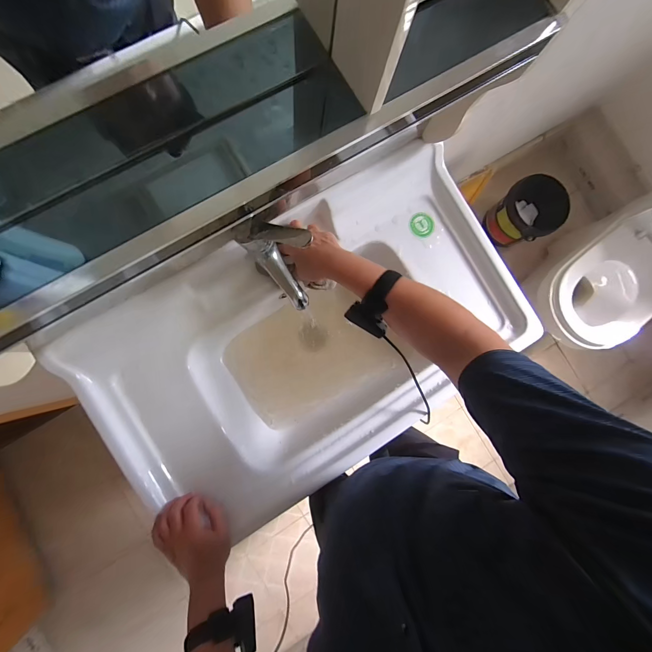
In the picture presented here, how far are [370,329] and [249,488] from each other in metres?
0.36

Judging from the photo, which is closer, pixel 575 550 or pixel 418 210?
pixel 575 550

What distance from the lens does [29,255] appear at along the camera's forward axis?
0.981ft

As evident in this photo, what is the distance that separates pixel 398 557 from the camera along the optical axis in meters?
0.28

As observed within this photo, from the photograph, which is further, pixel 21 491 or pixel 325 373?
pixel 21 491

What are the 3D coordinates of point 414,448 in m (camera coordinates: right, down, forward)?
(0.187, 0.258, 0.627)

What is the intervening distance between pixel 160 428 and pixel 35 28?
75.0 centimetres

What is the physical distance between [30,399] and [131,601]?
1.02m

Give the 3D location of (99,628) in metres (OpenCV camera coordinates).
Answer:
(-0.966, 1.293, 1.271)

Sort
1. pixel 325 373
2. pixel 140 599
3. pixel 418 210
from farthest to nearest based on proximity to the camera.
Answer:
pixel 140 599
pixel 325 373
pixel 418 210

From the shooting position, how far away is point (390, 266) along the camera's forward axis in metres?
0.62

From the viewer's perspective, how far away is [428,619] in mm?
210

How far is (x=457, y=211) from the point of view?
23.74 inches

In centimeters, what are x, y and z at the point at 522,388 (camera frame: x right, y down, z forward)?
(18.8, 6.0, 28.5)

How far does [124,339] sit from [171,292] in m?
0.13

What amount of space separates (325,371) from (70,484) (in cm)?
144.7

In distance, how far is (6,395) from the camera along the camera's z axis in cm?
115.3

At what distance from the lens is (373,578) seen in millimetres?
278

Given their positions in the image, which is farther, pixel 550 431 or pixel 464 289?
pixel 464 289

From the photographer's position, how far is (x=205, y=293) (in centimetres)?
54.5

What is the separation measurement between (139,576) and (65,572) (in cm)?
31.4

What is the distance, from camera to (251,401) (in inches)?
26.42

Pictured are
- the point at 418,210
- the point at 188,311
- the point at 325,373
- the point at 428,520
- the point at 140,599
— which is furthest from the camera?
the point at 140,599
